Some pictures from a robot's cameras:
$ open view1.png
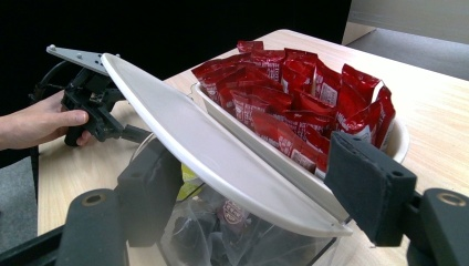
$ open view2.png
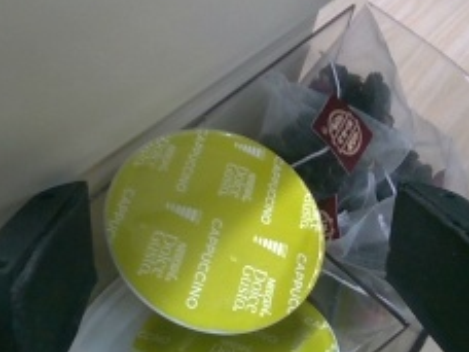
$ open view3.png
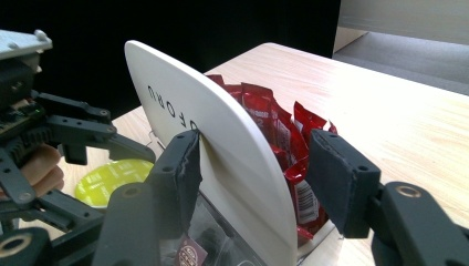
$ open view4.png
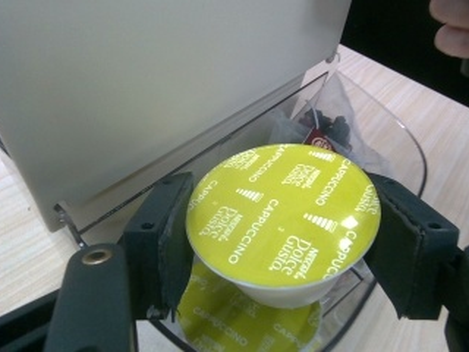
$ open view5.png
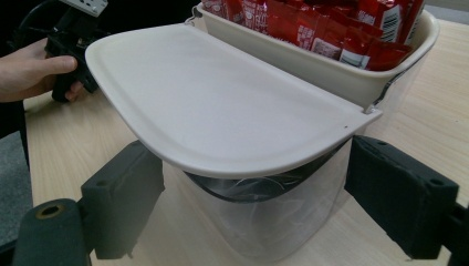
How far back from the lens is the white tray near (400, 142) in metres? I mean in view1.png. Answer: 0.129 m
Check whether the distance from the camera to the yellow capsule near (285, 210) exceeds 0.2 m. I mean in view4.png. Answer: no
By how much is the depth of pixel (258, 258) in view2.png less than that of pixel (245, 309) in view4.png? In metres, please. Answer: 0.022 m
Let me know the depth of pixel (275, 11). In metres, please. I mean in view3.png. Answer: 1.029 m
